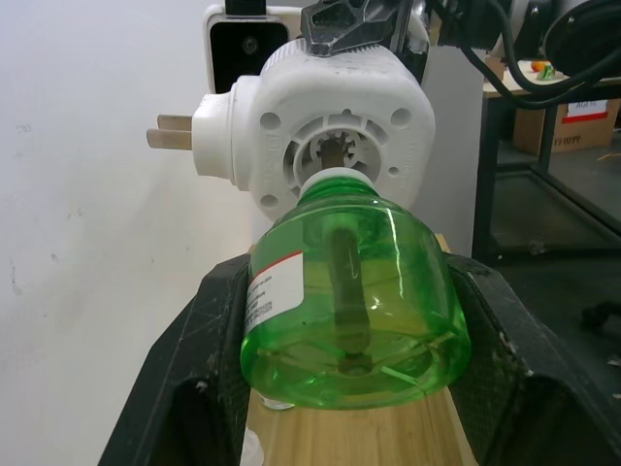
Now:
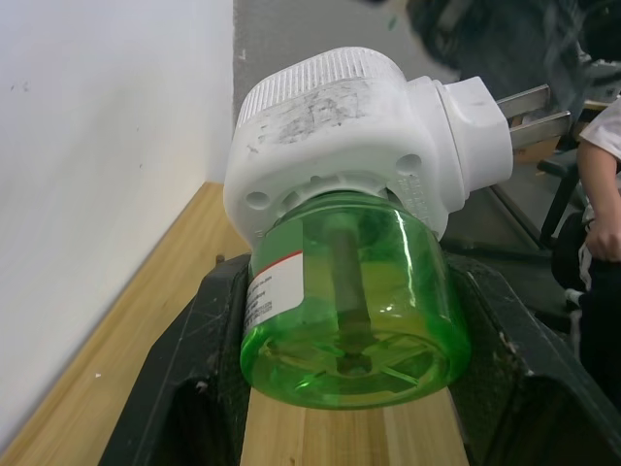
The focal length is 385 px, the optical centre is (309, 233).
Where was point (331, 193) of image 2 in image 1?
moved
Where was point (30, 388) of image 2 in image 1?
out of view
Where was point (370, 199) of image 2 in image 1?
on the gripper
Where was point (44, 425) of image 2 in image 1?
out of view
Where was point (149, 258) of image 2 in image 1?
hidden
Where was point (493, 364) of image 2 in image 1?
on the gripper
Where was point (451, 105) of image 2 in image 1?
moved
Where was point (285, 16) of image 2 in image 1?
hidden
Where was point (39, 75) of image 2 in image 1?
[88, 196]
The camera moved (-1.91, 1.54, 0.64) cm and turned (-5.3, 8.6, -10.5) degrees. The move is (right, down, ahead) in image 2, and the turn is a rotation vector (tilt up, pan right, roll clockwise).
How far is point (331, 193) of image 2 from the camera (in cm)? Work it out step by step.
In image 1: it moved, so can't triangulate
Depth ~ 7.9 cm
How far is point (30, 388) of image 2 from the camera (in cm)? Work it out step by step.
In image 1: out of view, so can't triangulate
Depth ~ 24.9 cm
